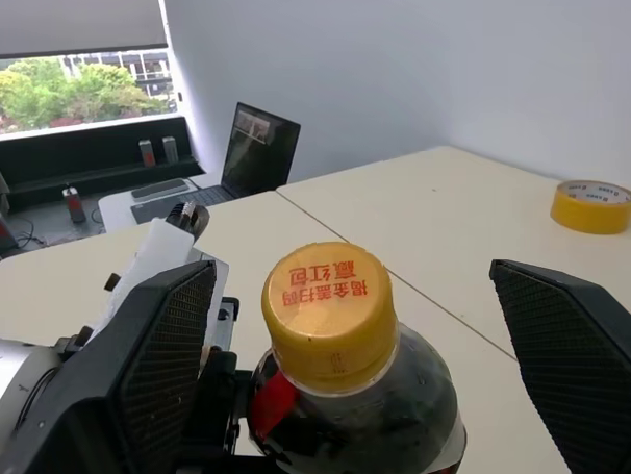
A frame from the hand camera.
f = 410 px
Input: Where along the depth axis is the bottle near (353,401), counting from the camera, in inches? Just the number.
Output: 3.6
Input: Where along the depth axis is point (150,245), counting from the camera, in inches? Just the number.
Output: 5.0
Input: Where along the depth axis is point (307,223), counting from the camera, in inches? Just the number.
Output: 22.9
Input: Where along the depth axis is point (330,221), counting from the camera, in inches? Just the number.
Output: 23.0
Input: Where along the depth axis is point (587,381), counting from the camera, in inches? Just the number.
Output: 2.7
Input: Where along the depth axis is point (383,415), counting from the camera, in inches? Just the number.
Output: 3.7
